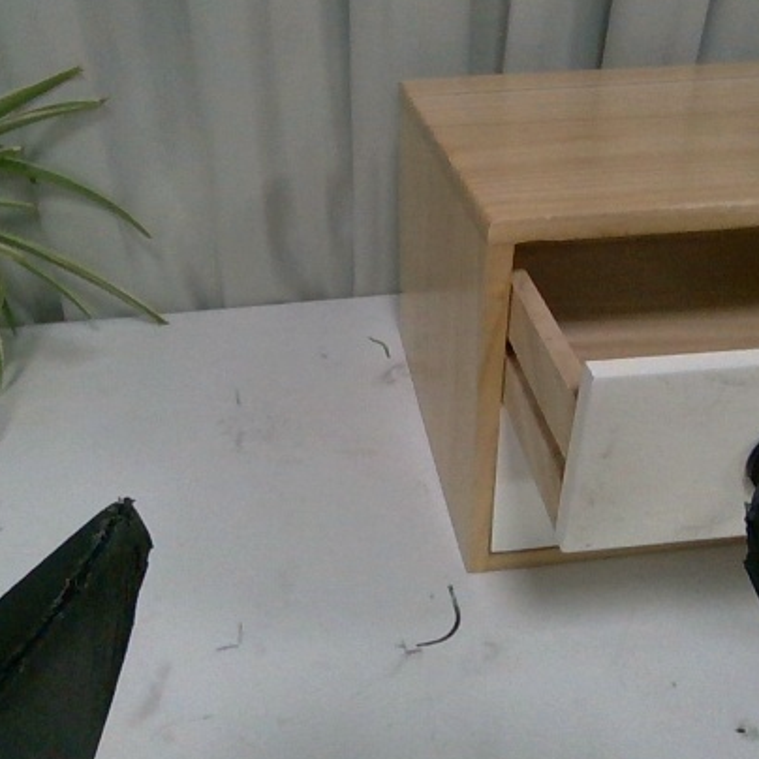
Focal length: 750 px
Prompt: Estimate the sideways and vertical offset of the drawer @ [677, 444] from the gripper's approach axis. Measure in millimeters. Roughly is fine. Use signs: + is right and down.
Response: (96, 85)

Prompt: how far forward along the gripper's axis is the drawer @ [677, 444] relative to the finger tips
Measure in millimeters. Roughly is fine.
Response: 116

